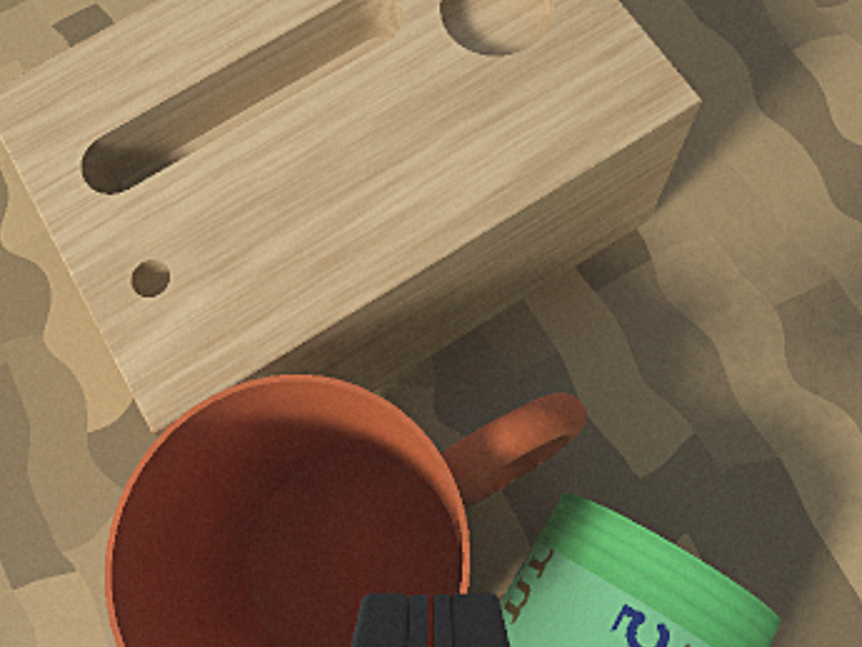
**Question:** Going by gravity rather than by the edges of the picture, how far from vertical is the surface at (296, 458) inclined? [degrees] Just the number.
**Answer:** 5

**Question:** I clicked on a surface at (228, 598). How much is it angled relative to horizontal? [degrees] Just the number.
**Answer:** 86

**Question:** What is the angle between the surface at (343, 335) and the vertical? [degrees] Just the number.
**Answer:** 0

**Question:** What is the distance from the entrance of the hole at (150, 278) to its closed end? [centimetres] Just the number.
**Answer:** 0.8

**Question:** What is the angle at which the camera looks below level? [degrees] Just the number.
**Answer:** 74

